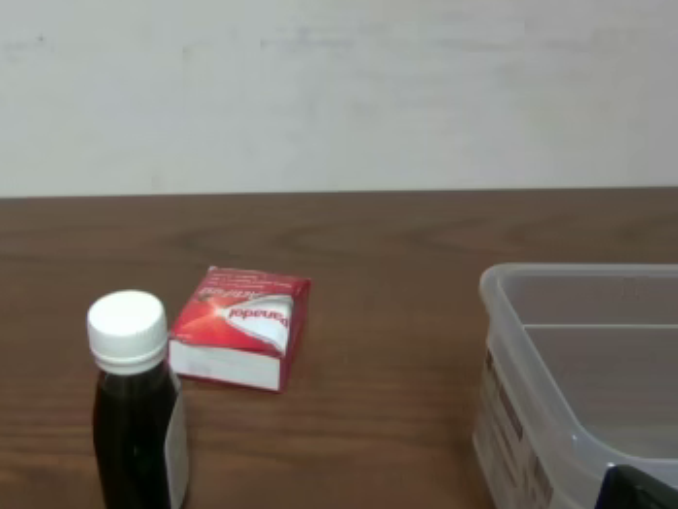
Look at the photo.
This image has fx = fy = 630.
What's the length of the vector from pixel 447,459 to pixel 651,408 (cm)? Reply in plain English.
About 11.9 centimeters apart.
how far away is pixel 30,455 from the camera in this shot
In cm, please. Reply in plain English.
Roughly 31.1 centimeters from the viewpoint.
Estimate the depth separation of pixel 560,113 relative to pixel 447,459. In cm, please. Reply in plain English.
Pixel 560,113 sits 29.2 centimeters further back.
